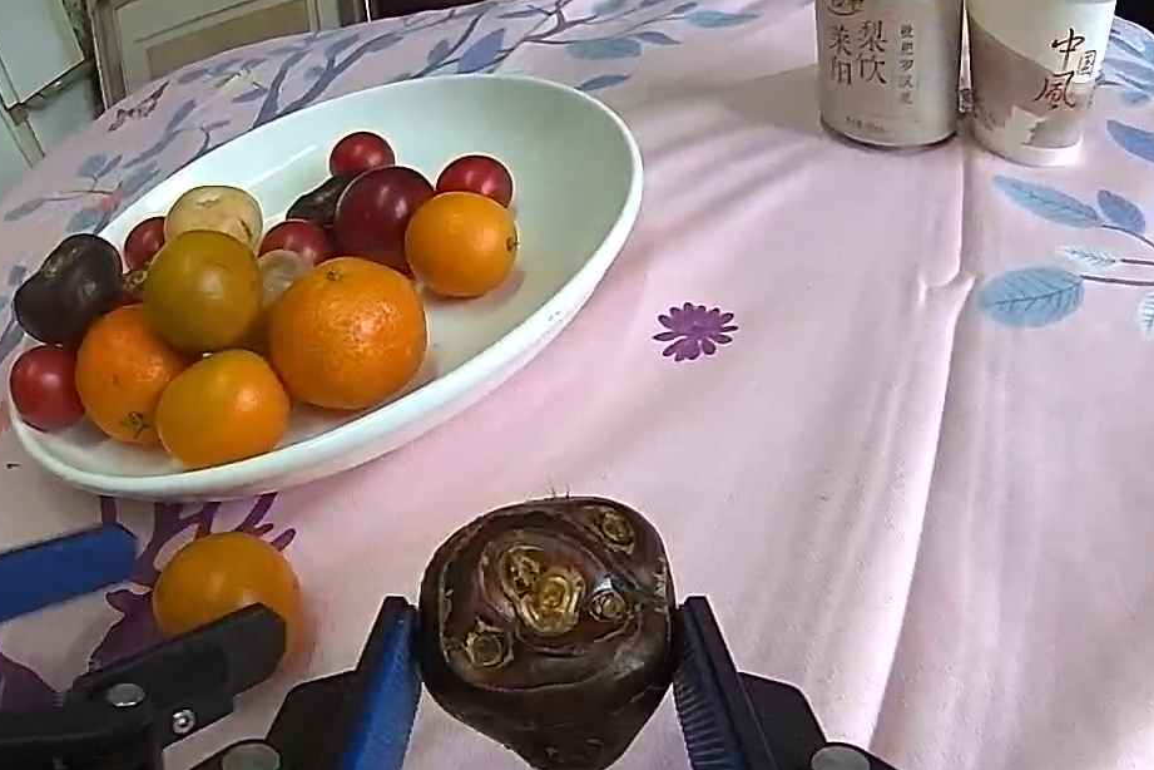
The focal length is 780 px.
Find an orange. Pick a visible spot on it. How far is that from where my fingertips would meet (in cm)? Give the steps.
Where the fingertips would meet: pixel (555, 637), depth ≈ 12.9 cm
Orange: pixel (345, 335), depth ≈ 20.8 cm
Forward = object depth - fingertip depth = 20.8 - 12.9 = 7.9 cm
Right of the fingertips ≈ -5.7 cm
Down from the fingertips ≈ -6.1 cm
Straight-line distance = sqrt(forward^2 + right^2 + down^2) = sqrt(7.9^2 + (-5.7)^2 + (-6.1)^2) = 11.5 cm
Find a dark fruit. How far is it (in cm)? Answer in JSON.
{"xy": [546, 652], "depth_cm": 10.7}
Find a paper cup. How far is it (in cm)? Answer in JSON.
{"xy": [1041, 6], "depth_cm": 21.1}
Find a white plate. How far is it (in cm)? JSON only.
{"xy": [575, 166], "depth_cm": 28.5}
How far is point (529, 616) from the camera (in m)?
0.11
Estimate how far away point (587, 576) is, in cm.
11.3
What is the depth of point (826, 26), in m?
0.28
